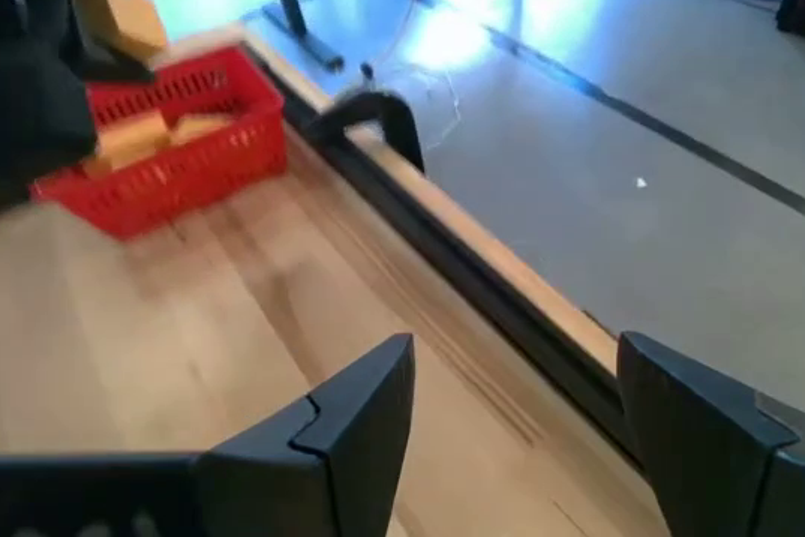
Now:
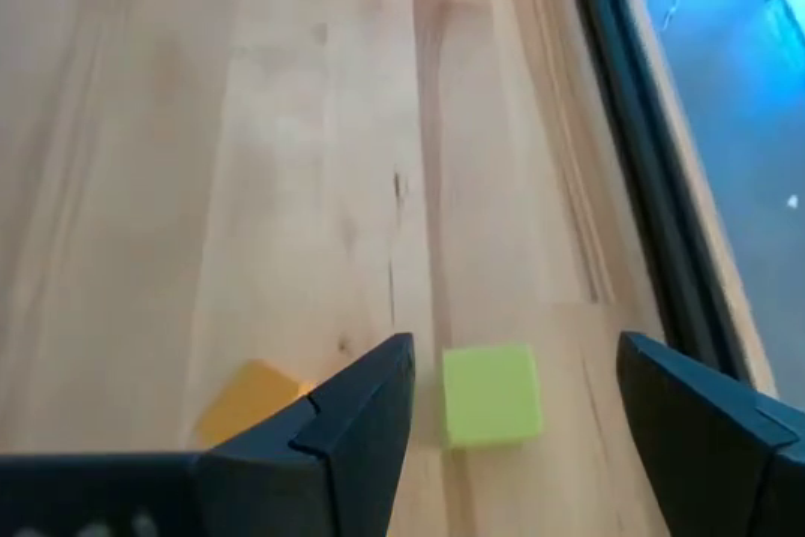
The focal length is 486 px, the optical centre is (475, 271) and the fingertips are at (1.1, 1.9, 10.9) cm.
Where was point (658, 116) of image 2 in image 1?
[473, 257]
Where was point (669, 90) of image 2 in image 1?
[471, 227]
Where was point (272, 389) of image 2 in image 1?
out of view
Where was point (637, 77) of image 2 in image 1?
[444, 241]
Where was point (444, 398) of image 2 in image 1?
out of view
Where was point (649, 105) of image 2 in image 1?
[463, 255]
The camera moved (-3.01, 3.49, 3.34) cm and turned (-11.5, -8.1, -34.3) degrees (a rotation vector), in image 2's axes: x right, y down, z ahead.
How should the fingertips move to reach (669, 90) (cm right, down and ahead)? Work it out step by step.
In image 1: (471, 227)
Lens distortion: small
Without the rotation = (471, 227) rotated by (11.5, 8.1, 34.3) degrees = (594, 157)
Shift in x = 594 - 669 = -75 px
Pixels from centre = 594 - 475 = 119 px
Depth = (focal length · move right - pixels from centre · move ahead) / shift = (486 · (-3.01) - 119 · 3.34) / (-75) = (-1462.86 - 397.46) / (-75) = -1860.32 / (-75) = 24.8 cm
Right of the camera = (x - centre x) · depth / focal length = (669 - 475) · 24.8 / 486 = 9.9 cm
Down from the camera = (y - centre y) · depth / focal length = (90 - 271) · 24.8 / 486 = -9.2 cm
Offset = (right, down, depth) - fingertips = (9.9, -9.2, 24.8) - (1.1, 1.9, 10.9) = (8.8, -11.1, 13.9) cm
Would closing now pinch that exact spot? no
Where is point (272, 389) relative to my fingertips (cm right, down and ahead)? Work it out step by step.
In image 1: out of view, so can't triangulate
Depth ≈ 15.4 cm
Right of the camera = (x - centre x) · depth / focal length = (272 - 475) · 15.4 / 486 = -6.4 cm
Down from the camera = (y - centre y) · depth / focal length = (389 - 271) · 15.4 / 486 = 3.7 cm
Offset = (right, down, depth) - fingertips = (-6.4, 3.7, 15.4) - (1.1, 1.9, 10.9) = (-7.5, 1.8, 4.5) cm
Would closing now pinch that exact spot? no
